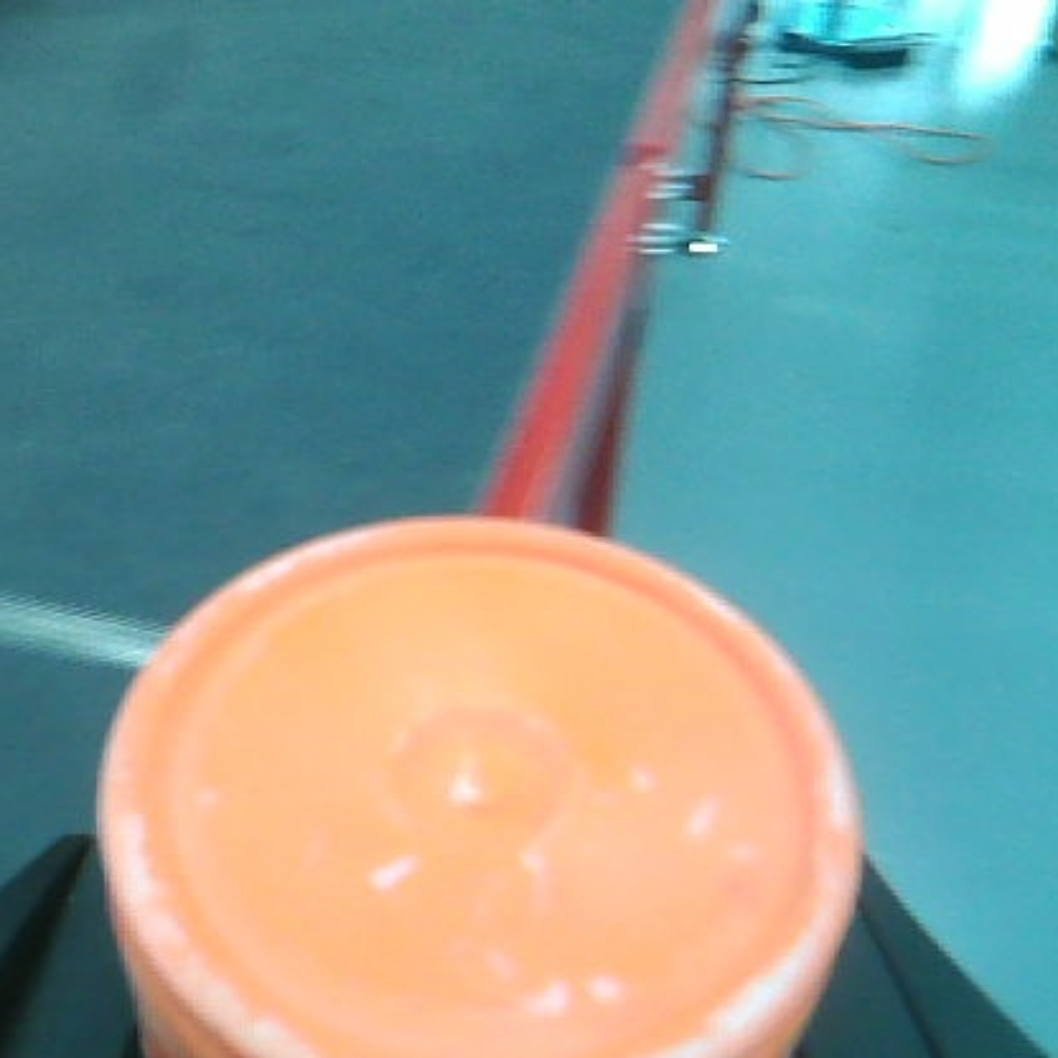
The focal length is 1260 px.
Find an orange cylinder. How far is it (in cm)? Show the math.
Position in the image: (476, 815)
Opposite edges: (105, 868), (858, 868)
Size in the image = 858 − 105 = 753 px
Actual size ≈ 4.9 cm
Depth = focal length × actual size ÷ size in the image = 1260 × 4.9 ÷ 753 = 8.2 cm
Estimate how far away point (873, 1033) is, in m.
0.09
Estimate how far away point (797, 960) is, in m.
0.08
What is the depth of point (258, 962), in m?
0.08
